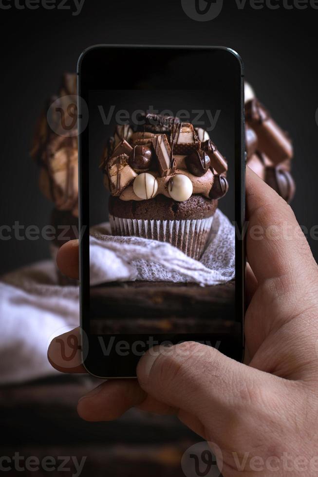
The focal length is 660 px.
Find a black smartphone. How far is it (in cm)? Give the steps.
Position in the image: (159, 200)
Edge pixels: (135, 376), (164, 47)
Apparent size = sqrt((164 - 135)^2 + (376 - 47)^2) = 330 px
Actual size: about 12.3 cm
Distance = focal length * actual size / apparent size = 660 * 12.3 / 330 = 24.6 cm
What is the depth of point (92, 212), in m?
0.244
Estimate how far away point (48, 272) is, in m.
0.366
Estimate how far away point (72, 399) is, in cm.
35.3
